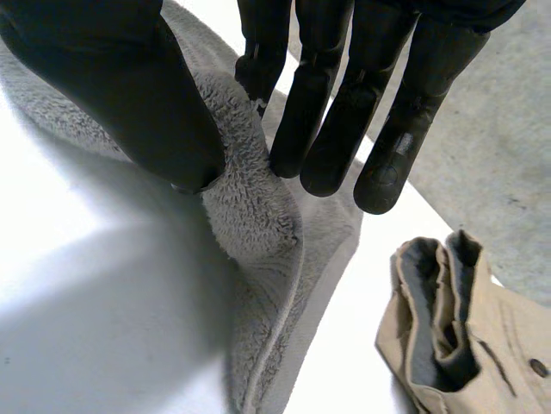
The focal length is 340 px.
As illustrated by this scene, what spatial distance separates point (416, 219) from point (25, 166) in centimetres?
49.0

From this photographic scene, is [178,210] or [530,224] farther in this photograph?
[530,224]

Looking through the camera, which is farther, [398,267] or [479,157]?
[479,157]

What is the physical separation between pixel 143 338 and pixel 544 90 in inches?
25.55

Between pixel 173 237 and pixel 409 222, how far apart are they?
0.39 meters

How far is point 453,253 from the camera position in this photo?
31.6 cm

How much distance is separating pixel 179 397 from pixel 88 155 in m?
0.14

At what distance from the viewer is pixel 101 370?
0.451ft

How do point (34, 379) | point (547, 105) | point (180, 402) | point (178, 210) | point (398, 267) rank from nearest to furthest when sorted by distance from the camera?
1. point (34, 379)
2. point (180, 402)
3. point (178, 210)
4. point (398, 267)
5. point (547, 105)

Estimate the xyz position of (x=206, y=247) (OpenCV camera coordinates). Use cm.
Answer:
(-4.1, 2.7, 20.9)

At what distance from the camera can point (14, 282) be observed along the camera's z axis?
0.14 meters

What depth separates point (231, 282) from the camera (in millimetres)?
203

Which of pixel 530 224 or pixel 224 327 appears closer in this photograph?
pixel 224 327

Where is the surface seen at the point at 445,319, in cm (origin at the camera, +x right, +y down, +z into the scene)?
(13.7, 9.2, 26.8)

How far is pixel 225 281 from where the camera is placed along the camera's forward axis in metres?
0.20

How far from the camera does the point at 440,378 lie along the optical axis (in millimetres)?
232

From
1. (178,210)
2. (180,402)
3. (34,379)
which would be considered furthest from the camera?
(178,210)

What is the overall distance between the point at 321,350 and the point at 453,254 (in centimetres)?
17.3

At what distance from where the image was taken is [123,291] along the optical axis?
162mm

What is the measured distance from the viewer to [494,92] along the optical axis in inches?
21.80

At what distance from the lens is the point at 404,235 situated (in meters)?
0.44

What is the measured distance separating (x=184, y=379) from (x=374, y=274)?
0.22 meters

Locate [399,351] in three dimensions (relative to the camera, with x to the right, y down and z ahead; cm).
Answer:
(9.2, 10.6, 24.4)
